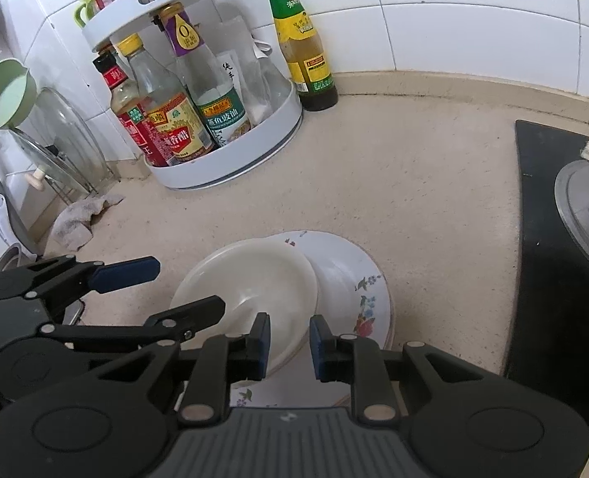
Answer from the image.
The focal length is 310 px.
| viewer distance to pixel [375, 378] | 7.0 cm |
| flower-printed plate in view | yes |
